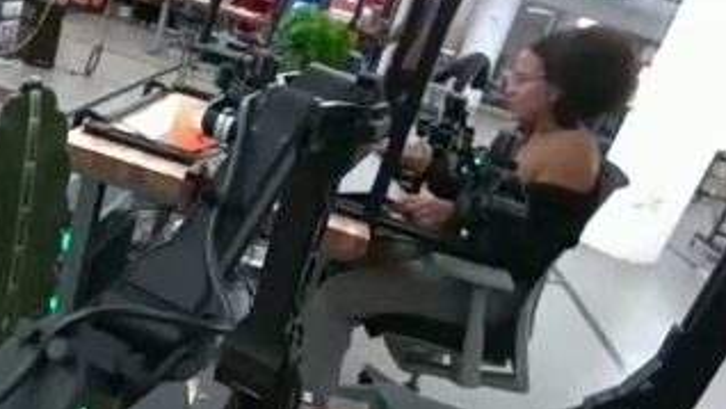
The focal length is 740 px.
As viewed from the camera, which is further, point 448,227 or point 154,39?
point 154,39

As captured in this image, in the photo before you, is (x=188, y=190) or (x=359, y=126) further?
(x=188, y=190)

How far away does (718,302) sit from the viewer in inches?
27.20

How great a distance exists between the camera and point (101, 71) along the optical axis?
206.50 inches

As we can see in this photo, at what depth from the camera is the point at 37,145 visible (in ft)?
1.730

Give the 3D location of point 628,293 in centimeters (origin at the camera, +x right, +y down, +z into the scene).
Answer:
(167.9, 59.2, 511.2)

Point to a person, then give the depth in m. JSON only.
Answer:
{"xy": [528, 172], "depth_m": 1.779}

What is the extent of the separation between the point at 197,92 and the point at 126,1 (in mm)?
3534

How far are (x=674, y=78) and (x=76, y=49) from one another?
13.657 feet

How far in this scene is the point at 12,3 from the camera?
5.408m

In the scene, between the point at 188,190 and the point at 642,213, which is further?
the point at 642,213

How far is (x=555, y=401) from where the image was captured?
3.241m

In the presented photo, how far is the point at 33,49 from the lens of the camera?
543.7 centimetres

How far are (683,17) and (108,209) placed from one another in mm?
4446

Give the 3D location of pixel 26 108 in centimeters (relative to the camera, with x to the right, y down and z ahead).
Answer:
(-24.9, -7.3, 52.5)

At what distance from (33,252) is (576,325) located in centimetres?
403.3

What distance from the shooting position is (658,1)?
17.689 feet

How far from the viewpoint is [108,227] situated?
2.130 metres
